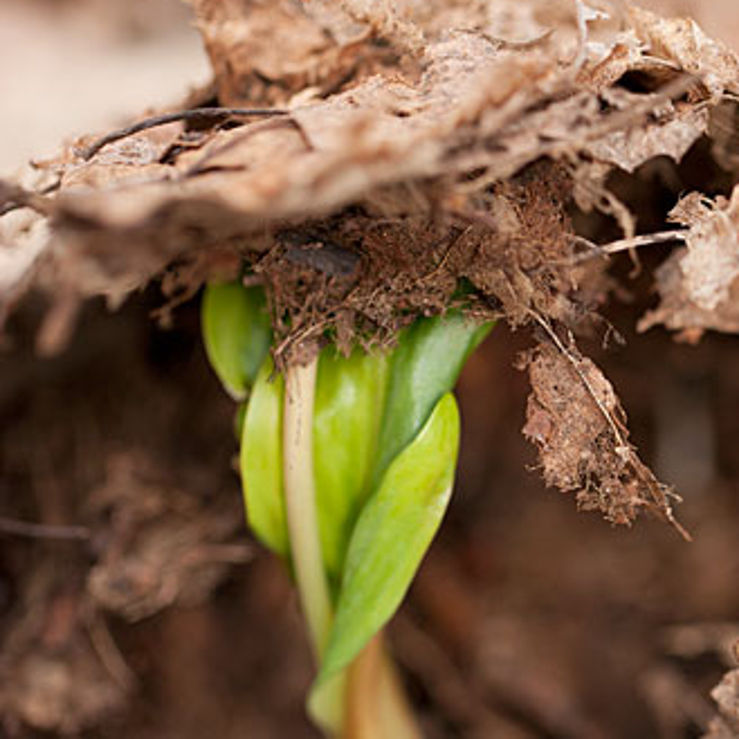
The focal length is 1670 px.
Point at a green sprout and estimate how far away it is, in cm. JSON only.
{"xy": [356, 531], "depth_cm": 12.2}
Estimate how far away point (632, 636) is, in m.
0.174
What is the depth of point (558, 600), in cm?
18.0
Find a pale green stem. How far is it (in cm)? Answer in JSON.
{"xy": [365, 683], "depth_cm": 13.7}
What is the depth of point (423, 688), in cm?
17.3
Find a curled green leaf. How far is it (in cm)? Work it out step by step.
Location: (394, 535)
Edge pixels: (313, 708), (454, 398)
Size in the image = √((454 - 313)² + (708 - 398)²) = 341 px
Real size ≈ 2.4 cm
Distance from the camera = focal length × real size / size in the image = 1670 × 2.4 / 341 = 11.8 cm
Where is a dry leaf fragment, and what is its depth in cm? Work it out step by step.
Location: (587, 436)
Edge pixels: (537, 349), (634, 519)
Size in the image = √((634 - 537)² + (519 - 349)²) = 196 px
Real size ≈ 1.3 cm
Distance from the camera = focal length × real size / size in the image = 1670 × 1.3 / 196 = 11.1 cm
